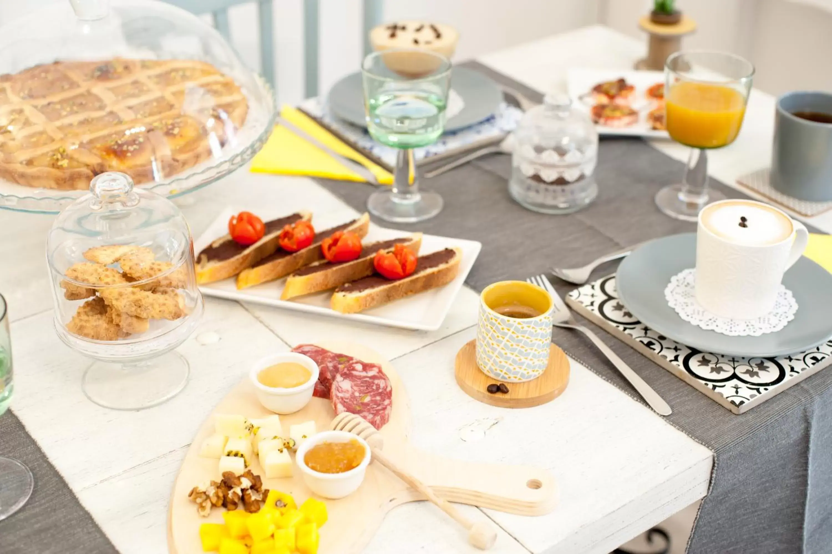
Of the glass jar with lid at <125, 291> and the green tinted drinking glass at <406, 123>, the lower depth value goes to the glass jar with lid.
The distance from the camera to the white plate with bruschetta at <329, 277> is 1.28 m.
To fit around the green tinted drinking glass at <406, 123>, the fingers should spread 0.08 m.
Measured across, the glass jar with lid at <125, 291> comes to 0.12 m.
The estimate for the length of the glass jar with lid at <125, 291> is 0.20 m.
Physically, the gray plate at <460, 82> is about 0.20 m in length.
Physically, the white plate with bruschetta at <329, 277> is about 0.25 m in length.
